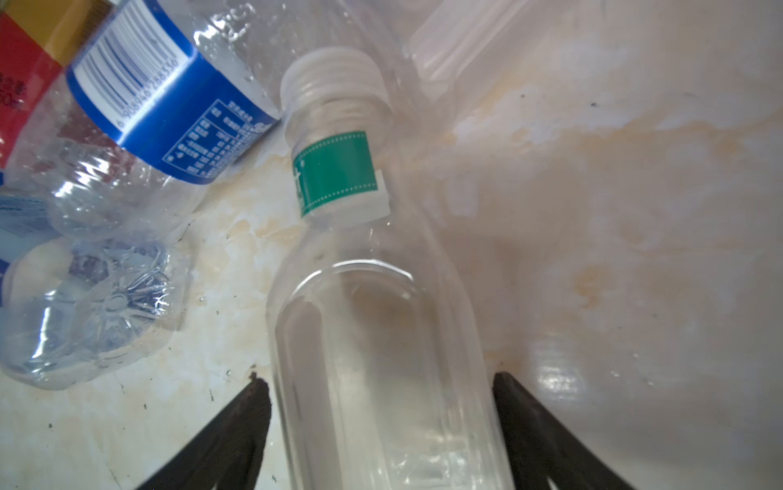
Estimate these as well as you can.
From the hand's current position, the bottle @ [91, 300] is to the left.
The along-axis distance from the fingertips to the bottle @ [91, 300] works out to twenty-seven millimetres.
